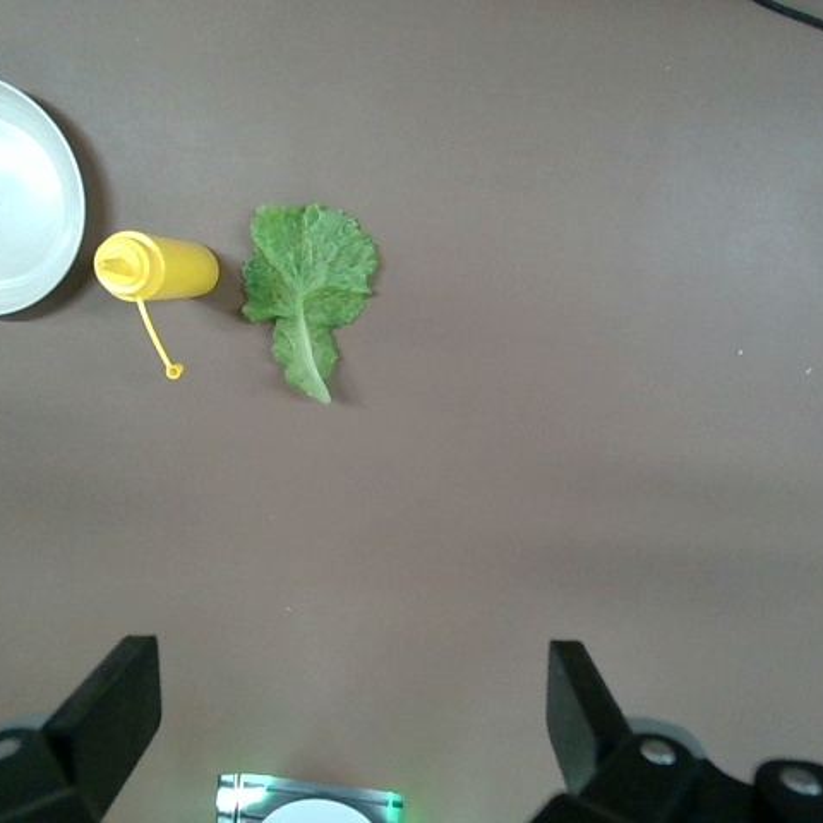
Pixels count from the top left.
**Question:** If you widened the canvas to add room next to the green lettuce leaf on the side away from the yellow squeeze bottle near (158, 268), which edge would you extend, left or right?
(A) right (B) left
**Answer:** A

**Question:** For an arm entering from the left edge of the camera's view, which of the green lettuce leaf or the yellow squeeze bottle near (158, 268) is first in line?
(A) the green lettuce leaf (B) the yellow squeeze bottle
**Answer:** B

